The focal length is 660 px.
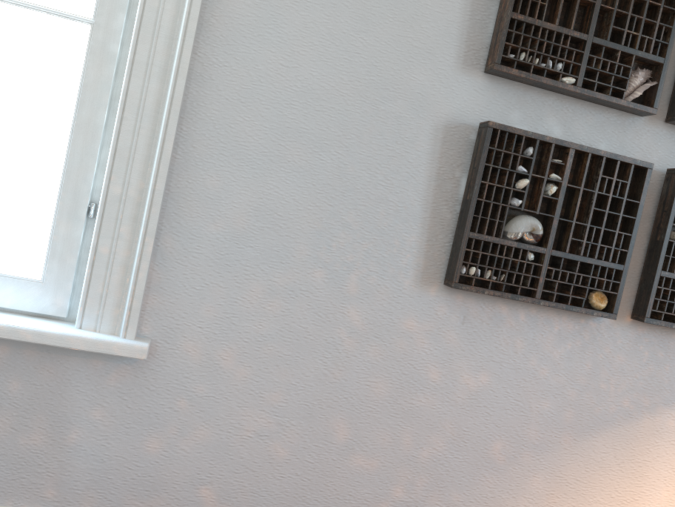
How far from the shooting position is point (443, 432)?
66.1 inches

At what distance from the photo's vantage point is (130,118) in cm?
147

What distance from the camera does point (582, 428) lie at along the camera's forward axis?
5.77ft

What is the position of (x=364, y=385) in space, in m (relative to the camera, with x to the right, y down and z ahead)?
(0.07, 0.33, 1.63)

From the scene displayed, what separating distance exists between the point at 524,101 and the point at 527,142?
0.11m

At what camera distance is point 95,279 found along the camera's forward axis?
1472mm

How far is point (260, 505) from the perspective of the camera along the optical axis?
5.22 ft

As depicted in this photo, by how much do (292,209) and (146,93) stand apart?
1.37 ft

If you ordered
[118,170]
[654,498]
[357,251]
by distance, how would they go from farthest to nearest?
[654,498] > [357,251] > [118,170]

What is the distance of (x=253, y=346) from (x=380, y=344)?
313 mm

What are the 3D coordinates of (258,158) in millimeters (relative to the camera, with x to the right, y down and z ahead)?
(-185, -222, 1546)

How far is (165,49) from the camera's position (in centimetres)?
147

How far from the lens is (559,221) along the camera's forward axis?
5.56 feet

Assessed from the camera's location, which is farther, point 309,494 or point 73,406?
point 309,494

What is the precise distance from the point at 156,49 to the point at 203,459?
950mm

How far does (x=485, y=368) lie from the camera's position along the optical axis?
1.69 meters

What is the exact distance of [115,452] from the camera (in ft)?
4.97

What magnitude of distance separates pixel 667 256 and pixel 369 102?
887 mm

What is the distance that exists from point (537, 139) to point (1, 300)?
1.31 m

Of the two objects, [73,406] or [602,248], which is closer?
[73,406]

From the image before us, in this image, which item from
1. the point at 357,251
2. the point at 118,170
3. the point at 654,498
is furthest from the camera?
the point at 654,498

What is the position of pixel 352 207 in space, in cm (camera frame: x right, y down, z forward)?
(4, -11, 160)
